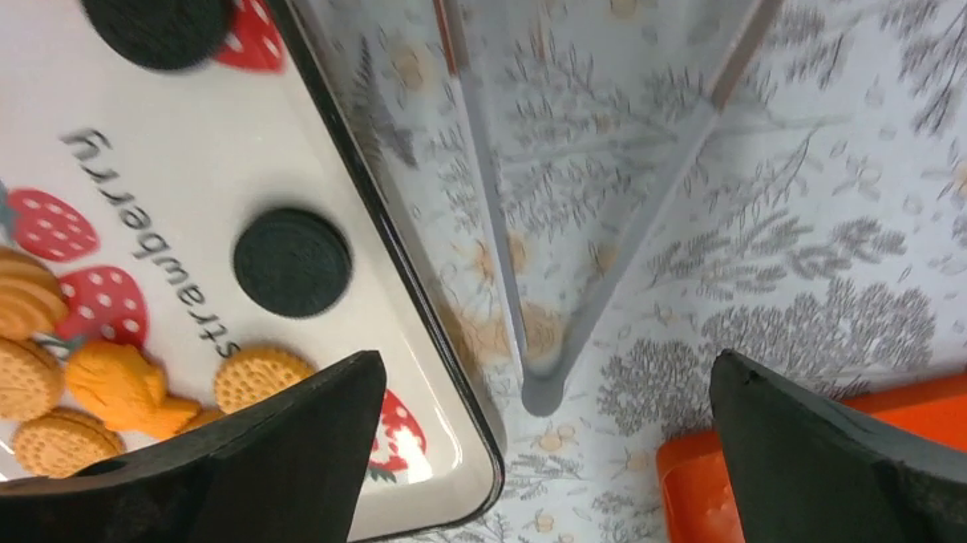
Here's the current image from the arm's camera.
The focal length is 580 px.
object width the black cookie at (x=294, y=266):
43 millimetres
